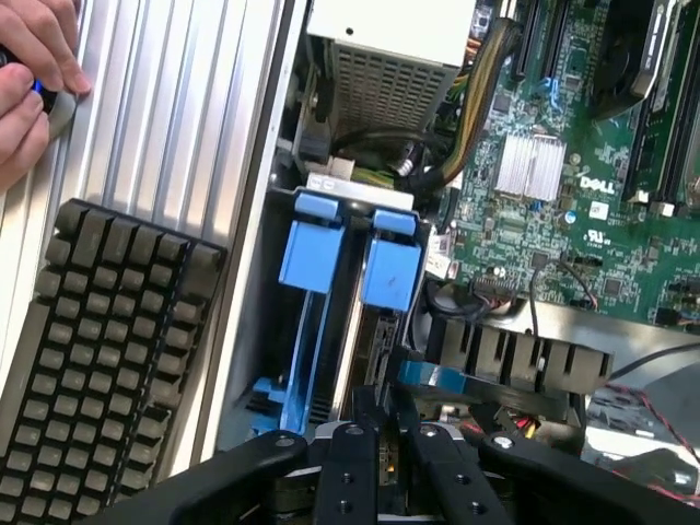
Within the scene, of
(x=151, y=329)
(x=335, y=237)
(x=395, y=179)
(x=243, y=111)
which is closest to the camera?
(x=335, y=237)

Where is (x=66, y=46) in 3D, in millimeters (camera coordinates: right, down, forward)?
(-202, -158, 304)

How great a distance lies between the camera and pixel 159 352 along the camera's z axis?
0.30 meters

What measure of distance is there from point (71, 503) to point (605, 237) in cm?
43.6

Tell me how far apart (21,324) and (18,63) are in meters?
0.19

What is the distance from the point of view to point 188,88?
33.4 centimetres

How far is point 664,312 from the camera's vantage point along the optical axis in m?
0.31

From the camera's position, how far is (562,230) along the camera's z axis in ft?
1.04

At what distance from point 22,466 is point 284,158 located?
12.00 inches

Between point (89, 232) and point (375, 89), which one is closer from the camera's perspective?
point (375, 89)

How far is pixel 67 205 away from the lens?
30.5 cm

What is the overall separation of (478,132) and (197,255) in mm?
204

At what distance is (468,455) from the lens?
0.315ft

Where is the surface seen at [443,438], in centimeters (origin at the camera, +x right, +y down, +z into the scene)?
(2.3, 4.2, 10.5)

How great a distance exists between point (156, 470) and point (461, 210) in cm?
29.4

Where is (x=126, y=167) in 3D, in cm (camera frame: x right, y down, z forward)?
(-17.5, -7.8, 33.4)

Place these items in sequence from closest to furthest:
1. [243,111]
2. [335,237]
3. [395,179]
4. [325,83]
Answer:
[335,237]
[325,83]
[395,179]
[243,111]

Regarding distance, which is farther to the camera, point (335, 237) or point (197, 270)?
point (197, 270)

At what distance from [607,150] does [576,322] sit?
0.430 feet

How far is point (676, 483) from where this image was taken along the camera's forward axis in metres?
0.18

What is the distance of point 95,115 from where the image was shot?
33.3cm

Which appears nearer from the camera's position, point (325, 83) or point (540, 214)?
point (325, 83)

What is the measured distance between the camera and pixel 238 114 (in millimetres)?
334
